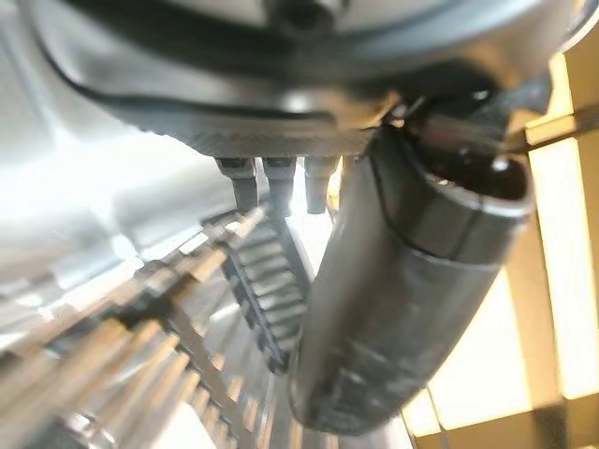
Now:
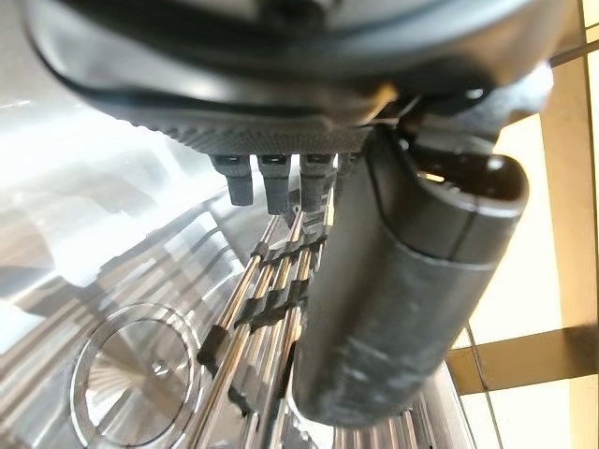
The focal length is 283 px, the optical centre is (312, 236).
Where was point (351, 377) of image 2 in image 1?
on the gripper
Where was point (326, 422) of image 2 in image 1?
on the gripper
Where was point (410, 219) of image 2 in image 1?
on the gripper
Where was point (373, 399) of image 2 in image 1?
on the gripper
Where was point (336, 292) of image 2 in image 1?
on the gripper
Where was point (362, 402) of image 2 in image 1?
on the gripper
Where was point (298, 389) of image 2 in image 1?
on the gripper
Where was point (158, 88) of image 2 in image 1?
on the gripper
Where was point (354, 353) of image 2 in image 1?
on the gripper
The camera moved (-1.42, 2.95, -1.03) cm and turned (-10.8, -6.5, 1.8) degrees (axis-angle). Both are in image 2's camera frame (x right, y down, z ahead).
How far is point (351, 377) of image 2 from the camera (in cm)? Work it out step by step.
Same point in image 1: it moves with the camera, so can't triangulate
Depth ≈ 6.1 cm
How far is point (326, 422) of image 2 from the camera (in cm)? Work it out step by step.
Same point in image 1: it moves with the camera, so can't triangulate
Depth ≈ 7.2 cm
